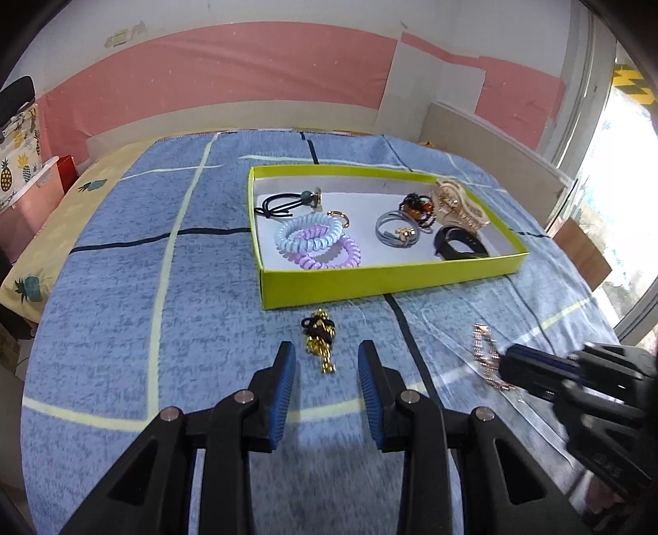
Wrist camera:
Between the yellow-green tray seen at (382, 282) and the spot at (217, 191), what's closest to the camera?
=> The yellow-green tray seen at (382, 282).
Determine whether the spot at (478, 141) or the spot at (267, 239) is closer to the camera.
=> The spot at (267, 239).
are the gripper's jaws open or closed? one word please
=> open
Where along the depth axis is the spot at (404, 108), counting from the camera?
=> Roughly 115.3 centimeters.
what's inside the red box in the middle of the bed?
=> the box is yellow-green; it holds hair ties
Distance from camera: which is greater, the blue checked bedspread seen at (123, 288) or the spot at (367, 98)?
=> The spot at (367, 98).
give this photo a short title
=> robot gripper facing a box of hair ties
